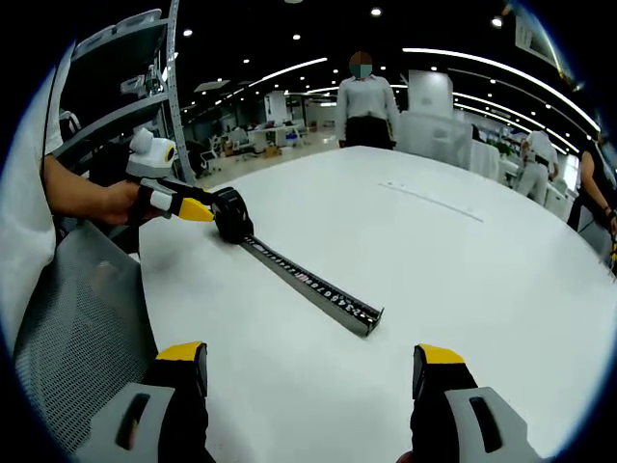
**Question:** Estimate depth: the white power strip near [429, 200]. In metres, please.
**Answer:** 0.402 metres

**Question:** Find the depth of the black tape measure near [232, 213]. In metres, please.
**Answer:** 0.313 metres

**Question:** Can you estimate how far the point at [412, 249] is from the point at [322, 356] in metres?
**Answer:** 0.199 metres

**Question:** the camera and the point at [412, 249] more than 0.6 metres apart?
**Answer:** no

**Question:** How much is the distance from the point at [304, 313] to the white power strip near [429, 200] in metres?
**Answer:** 0.380 metres

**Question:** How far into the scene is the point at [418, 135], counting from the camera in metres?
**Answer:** 0.957 metres

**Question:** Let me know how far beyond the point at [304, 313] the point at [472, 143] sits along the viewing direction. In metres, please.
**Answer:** 0.514 metres

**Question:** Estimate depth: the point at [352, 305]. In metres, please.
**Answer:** 0.201 metres

